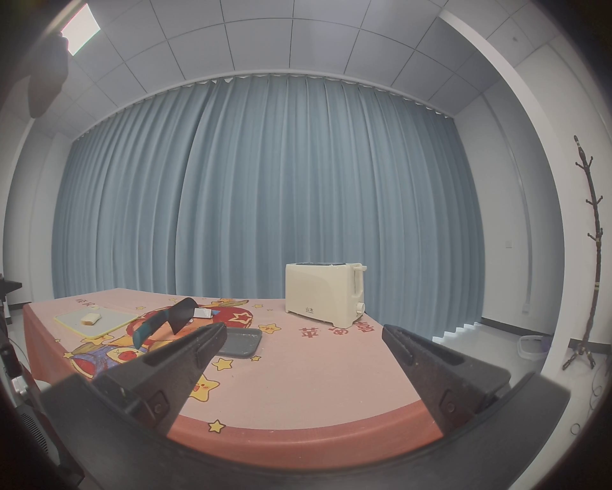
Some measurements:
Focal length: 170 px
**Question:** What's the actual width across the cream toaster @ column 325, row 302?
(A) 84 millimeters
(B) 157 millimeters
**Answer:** B

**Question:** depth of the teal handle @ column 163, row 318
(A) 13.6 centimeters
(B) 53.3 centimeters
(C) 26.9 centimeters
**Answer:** C

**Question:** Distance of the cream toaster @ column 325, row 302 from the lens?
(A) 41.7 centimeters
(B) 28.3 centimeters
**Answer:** A

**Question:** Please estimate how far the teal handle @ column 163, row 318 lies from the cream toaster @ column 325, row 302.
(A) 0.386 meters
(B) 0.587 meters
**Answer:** A

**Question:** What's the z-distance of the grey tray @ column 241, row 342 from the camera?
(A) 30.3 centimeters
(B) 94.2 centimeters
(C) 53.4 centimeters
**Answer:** A

